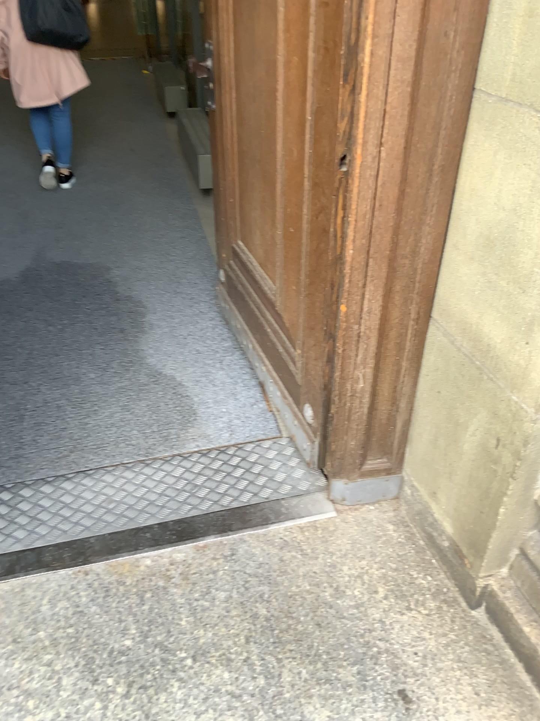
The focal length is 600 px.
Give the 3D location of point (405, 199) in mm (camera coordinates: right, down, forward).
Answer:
(280, -331, 1248)

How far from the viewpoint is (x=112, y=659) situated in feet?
4.55

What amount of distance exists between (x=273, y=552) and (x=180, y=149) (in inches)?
145

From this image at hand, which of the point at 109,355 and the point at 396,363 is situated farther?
the point at 109,355

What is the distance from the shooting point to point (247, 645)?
55.9 inches

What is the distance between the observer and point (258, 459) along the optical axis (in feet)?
6.45

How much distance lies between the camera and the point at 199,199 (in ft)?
12.6

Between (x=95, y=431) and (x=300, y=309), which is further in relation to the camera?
(x=95, y=431)

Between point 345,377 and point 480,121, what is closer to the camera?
point 480,121

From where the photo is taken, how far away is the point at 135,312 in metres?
2.77

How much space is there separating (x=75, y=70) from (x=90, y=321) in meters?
1.80

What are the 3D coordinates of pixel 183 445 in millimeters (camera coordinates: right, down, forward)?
(-302, 296, 2041)

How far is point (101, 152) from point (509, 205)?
4330mm

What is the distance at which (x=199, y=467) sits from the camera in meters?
1.94

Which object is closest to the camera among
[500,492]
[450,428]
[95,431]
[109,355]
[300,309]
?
[500,492]

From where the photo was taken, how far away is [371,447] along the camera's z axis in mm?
1664

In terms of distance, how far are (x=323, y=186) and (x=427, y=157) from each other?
260 millimetres

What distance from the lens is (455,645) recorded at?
1.42 m

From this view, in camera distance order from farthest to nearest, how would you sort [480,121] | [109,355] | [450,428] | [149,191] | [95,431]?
1. [149,191]
2. [109,355]
3. [95,431]
4. [450,428]
5. [480,121]

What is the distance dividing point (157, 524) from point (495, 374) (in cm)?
103

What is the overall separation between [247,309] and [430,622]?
1.18 metres

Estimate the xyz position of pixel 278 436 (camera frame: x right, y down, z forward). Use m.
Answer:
(0.03, 0.27, 2.06)

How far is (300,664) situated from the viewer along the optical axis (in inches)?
54.4
